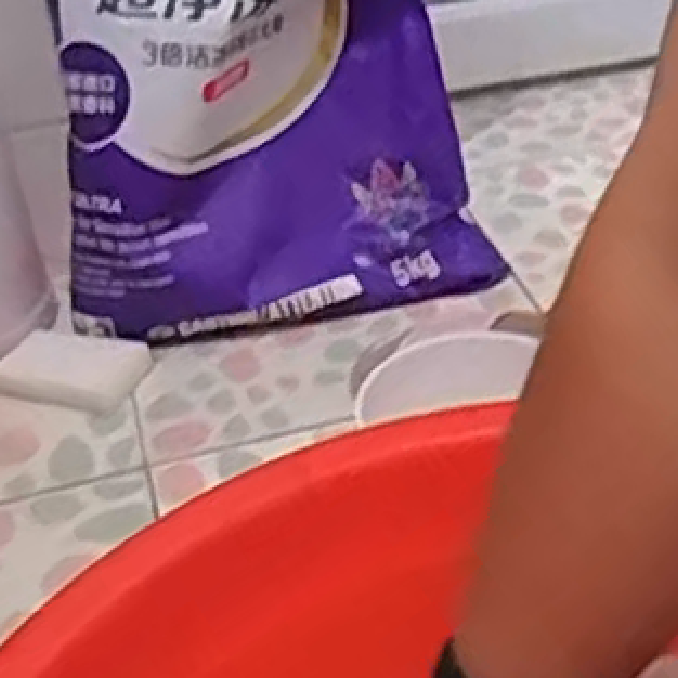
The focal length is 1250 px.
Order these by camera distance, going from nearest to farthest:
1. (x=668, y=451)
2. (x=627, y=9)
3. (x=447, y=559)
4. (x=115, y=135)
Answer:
(x=668, y=451) → (x=447, y=559) → (x=115, y=135) → (x=627, y=9)

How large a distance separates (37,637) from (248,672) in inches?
3.58

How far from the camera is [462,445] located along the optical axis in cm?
55.4

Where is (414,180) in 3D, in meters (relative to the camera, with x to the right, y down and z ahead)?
(0.061, -0.127, 0.997)

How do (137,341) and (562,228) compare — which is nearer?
(137,341)

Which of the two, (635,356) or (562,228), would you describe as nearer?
(635,356)

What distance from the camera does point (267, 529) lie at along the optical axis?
0.531m

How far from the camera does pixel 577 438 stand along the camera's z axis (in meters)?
0.365

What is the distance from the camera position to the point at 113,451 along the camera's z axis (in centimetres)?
87.9

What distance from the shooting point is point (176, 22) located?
0.873m

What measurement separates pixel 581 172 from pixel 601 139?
7.5cm

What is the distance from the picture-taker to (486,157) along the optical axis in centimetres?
122.6

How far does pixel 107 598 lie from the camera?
1.644 ft

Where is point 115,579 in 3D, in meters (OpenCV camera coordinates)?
(-0.090, 0.097, 0.510)

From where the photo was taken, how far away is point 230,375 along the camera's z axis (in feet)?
3.100

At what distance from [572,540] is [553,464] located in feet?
0.075

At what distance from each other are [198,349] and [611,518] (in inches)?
25.04

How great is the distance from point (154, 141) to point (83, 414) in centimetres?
20.3

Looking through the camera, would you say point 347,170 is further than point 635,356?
Yes

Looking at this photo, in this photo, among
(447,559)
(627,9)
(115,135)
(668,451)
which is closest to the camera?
(668,451)

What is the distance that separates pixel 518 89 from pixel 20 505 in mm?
750

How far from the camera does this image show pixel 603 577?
36.0 centimetres

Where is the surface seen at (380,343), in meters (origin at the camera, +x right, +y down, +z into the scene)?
(0.031, 0.003, 0.930)
